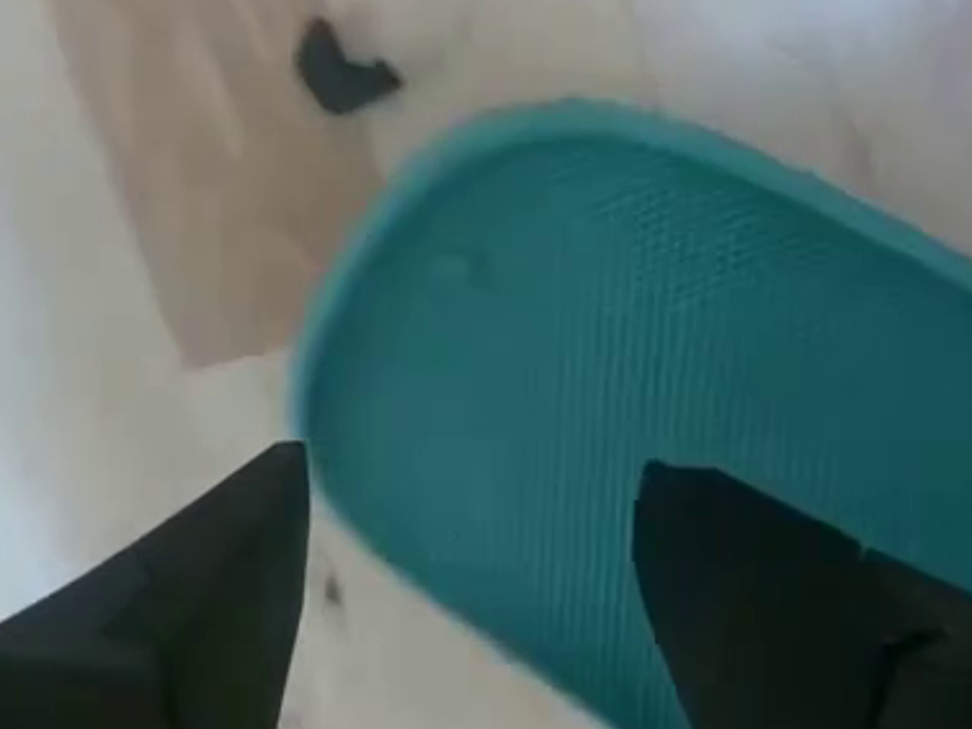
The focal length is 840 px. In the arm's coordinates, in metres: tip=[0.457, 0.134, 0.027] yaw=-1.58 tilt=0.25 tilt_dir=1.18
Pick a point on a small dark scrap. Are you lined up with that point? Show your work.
Small dark scrap: pixel (344, 73)
Where the gripper would land: (494, 387)
Gap right in the picture ≈ -0.025 m
Gap up in the picture ≈ 0.051 m
Picture right, in the arm's axes = (cos(yaw), sin(yaw)) = (cos(-1.58), sin(-1.58)) = (-0.009, -1.000)
Picture up, in the arm's axes = (-sin(yaw), cos(yaw)) = (1.000, -0.009)
Move = gap right × picture right + gap up × picture up = -0.025 × (-0.009, -1.000) + 0.051 × (1.000, -0.009) = (0.051, 0.025) m
Goal = tip + move = (0.457, 0.134) + (0.051, 0.025) = (0.508, 0.159) m
Length of the move = √(0.051² + 0.025²) = 0.057 m
Lined up (within 0.02 m)? 0.057 ≥ 0.02, so no
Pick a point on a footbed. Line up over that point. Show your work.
Footbed: pixel (725, 325)
Where the gripper would land: (494, 387)
Gap right in the picture ≈ 0.035 m
Gap up in the picture ≈ 0.013 m
Picture right, in the arm's axes = (cos(yaw), sin(yaw)) = (cos(-1.58), sin(-1.58)) = (-0.009, -1.000)
Picture up, in the arm's axes = (-sin(yaw), cos(yaw)) = (1.000, -0.009)
Move = gap right × picture right + gap up × picture up = 0.035 × (-0.009, -1.000) + 0.013 × (1.000, -0.009) = (0.013, -0.035) m
Goal = tip + move = (0.457, 0.134) + (0.013, -0.035) = (0.470, 0.099) m
Length of the move = √(0.013² + (-0.035)²) = 0.037 m
Lined up before moving (within 0.02 m)? 0.037 ≥ 0.02, so no
